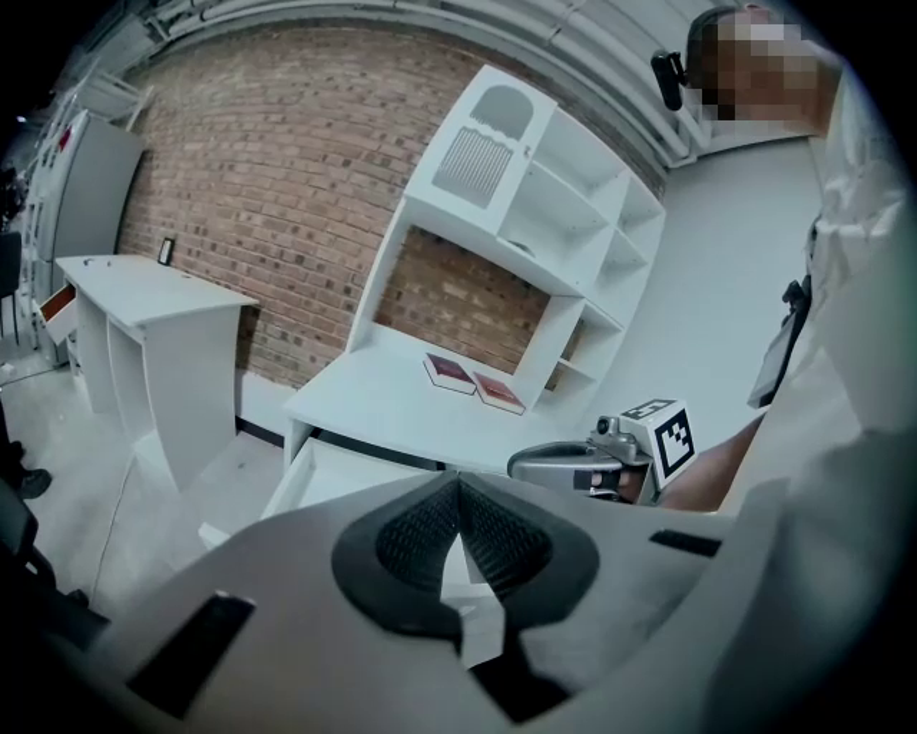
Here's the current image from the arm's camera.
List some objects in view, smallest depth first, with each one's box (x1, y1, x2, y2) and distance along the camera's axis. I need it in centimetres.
1. white desk: [285, 328, 572, 473], 50.6 cm
2. white desk with hutch: [264, 66, 665, 518], 53.5 cm
3. white cabinet: [347, 67, 665, 424], 53.6 cm
4. red book: [424, 353, 476, 394], 73.5 cm
5. red book: [473, 373, 526, 414], 80.9 cm

